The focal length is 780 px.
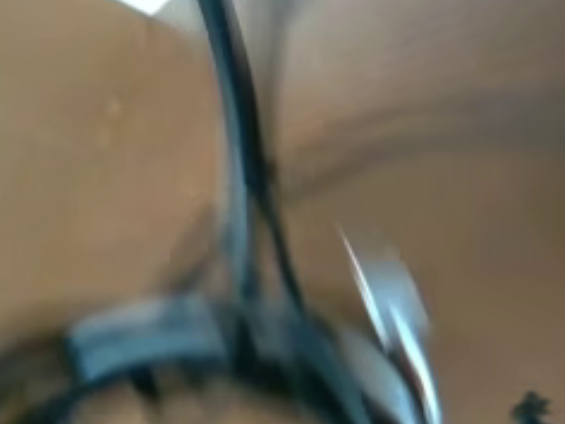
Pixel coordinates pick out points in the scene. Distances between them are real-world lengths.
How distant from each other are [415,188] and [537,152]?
2.91 inches

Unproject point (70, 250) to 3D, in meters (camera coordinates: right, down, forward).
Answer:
(-0.266, 0.048, 0.947)

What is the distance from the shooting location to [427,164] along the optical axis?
0.40 meters

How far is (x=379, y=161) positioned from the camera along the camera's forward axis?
440 mm

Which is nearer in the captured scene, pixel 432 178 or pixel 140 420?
pixel 432 178

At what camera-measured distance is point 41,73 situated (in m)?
0.96

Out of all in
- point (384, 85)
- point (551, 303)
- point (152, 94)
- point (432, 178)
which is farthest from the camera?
point (152, 94)

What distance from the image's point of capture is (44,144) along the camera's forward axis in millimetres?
949

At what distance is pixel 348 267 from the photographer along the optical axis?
42.5cm

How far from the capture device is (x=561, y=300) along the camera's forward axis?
0.30 metres

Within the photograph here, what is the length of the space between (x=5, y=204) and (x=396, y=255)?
65.1 cm

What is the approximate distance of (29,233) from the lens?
3.035ft

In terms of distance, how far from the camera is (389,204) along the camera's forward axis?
415mm

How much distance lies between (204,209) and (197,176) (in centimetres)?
4.9

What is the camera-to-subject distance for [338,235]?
443 millimetres

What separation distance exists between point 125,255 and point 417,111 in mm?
406

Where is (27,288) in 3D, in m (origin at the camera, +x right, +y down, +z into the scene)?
(-0.312, 0.094, 0.915)

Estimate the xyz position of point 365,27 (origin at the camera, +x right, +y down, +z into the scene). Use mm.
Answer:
(50, -118, 513)

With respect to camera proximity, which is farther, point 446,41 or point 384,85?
point 384,85

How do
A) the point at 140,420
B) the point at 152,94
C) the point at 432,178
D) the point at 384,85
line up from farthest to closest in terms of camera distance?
1. the point at 152,94
2. the point at 140,420
3. the point at 384,85
4. the point at 432,178

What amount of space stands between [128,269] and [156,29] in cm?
38.9

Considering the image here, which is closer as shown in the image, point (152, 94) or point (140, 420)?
point (140, 420)

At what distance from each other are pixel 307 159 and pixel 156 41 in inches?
20.52
